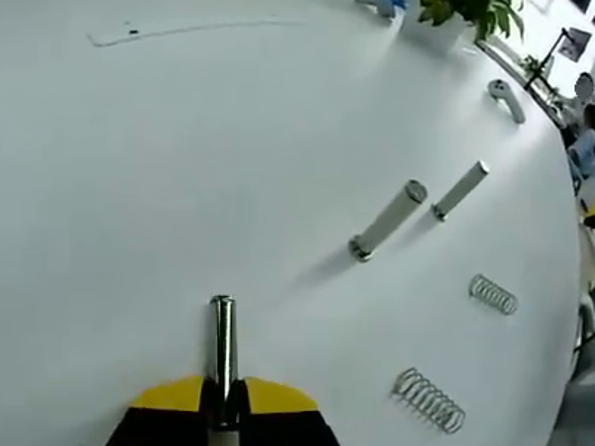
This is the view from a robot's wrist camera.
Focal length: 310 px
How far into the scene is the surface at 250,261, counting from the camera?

6 inches.

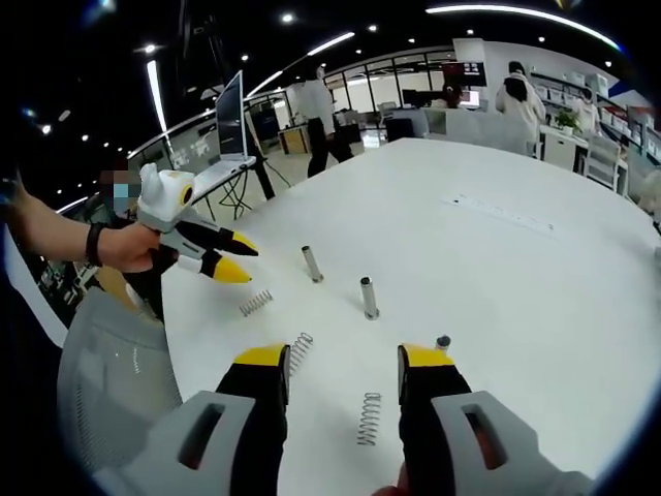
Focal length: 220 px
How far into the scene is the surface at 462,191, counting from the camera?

17 inches.

